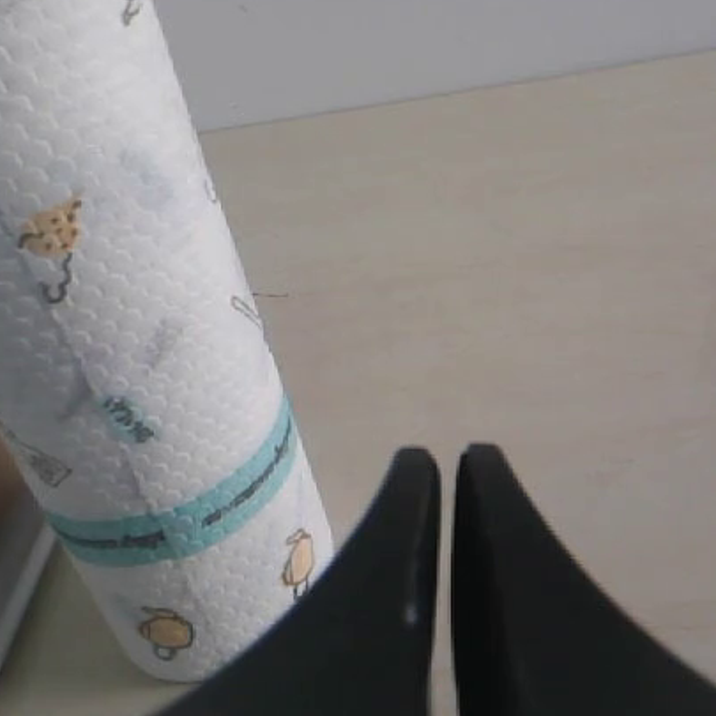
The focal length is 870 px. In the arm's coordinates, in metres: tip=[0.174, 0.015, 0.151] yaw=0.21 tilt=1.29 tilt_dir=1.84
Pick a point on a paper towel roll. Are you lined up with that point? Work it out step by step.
Paper towel roll: at (60, 234)
Spot straight below the gripper: below the image
Offset right in the image ≈ -0.095 m
Offset up in the image ≈ 0.097 m
Image right, in the arm's axes = (cos(yaw), sin(yaw)) = (cos(0.21), sin(0.21)) = (0.978, 0.208)
Image up, in the arm's axes = (-sin(yaw), cos(yaw)) = (-0.208, 0.978)
Move = offset right · image right + offset up · image up = -0.095 · (0.978, 0.208) + 0.097 · (-0.208, 0.978) = (-0.113, 0.075) m
New position = tip + move = (0.174, 0.015) + (-0.113, 0.075) = (0.061, 0.090) m
Distance to move = √((-0.113)² + 0.075²) = 0.136 m
Lined up (within 0.02 m)? 0.136 ≥ 0.02, so no
